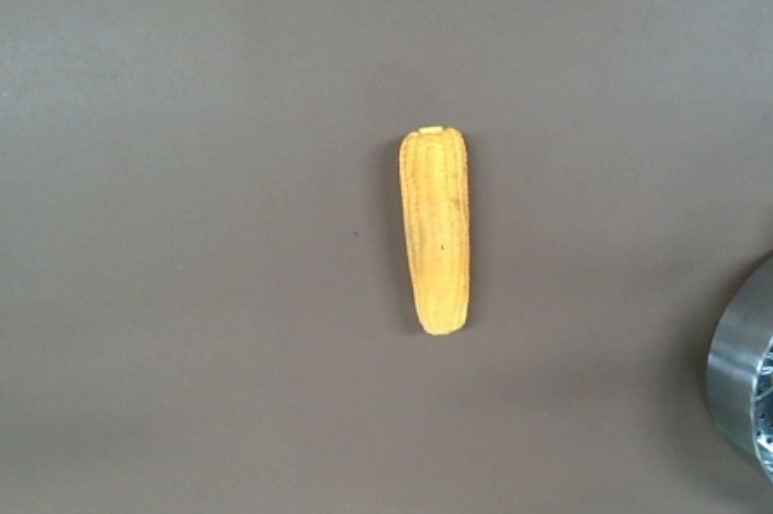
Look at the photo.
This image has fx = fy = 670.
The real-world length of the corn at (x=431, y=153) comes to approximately 6.1 inches.
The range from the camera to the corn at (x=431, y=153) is 18.8 inches.
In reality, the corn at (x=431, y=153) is 1.8 inches wide.
